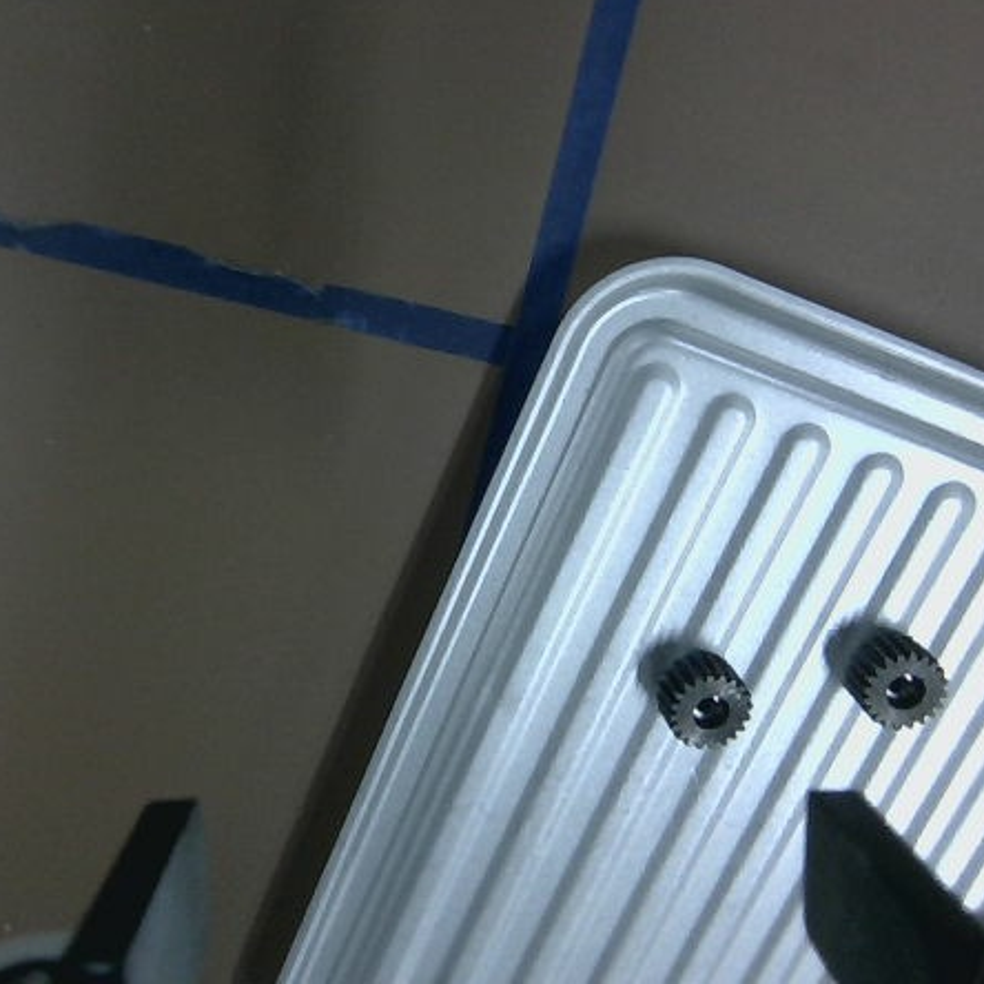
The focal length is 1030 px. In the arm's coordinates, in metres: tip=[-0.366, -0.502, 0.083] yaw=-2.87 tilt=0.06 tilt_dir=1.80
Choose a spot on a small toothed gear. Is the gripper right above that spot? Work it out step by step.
Small toothed gear: pixel (705, 701)
Going straight down, the gripper lands at: (470, 616)
Gap right in the image: about 0.058 m
Gap up in the image: about -0.022 m
Image right, in the arm's axes = (cos(yaw), sin(yaw)) = (cos(-2.87), sin(-2.87)) = (-0.963, -0.268)
Image up, in the arm's axes = (-sin(yaw), cos(yaw)) = (0.268, -0.963)
Move = gap right * image right + gap up * image up = 0.058 * (-0.963, -0.268) + (-0.022) * (0.268, -0.963) = (-0.062, 0.006) m
Target = tip + move = (-0.366, -0.502) + (-0.062, 0.006) = (-0.428, -0.496) m
Distance to move = sqrt((-0.062)^2 + 0.006^2) = 0.062 m
Lined up (within 0.02 m)? 0.062 >= 0.02, so no
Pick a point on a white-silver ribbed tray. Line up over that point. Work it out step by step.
White-silver ribbed tray: pixel (743, 473)
Going straight down, the gripper lands at: (470, 616)
Gap right in the image: about 0.067 m
Gap up in the image: about 0.035 m
Image right, in the arm's axes = (cos(yaw), sin(yaw)) = (cos(-2.87), sin(-2.87)) = (-0.963, -0.268)
Image up, in the arm's axes = (-sin(yaw), cos(yaw)) = (0.268, -0.963)
Move = gap right * image right + gap up * image up = 0.067 * (-0.963, -0.268) + 0.035 * (0.268, -0.963) = (-0.055, -0.052) m
Target = tip + move = (-0.366, -0.502) + (-0.055, -0.052) = (-0.421, -0.554) m
Distance to move = sqrt((-0.055)^2 + (-0.052)^2) = 0.076 m
Lined up before the move (within 0.02 m)? 0.076 >= 0.02, so no
